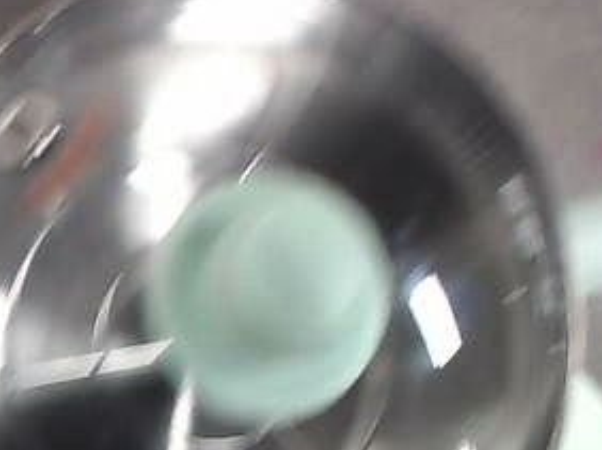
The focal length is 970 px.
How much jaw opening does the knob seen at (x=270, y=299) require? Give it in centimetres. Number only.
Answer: 4.6
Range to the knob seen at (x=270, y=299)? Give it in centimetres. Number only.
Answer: 17.4
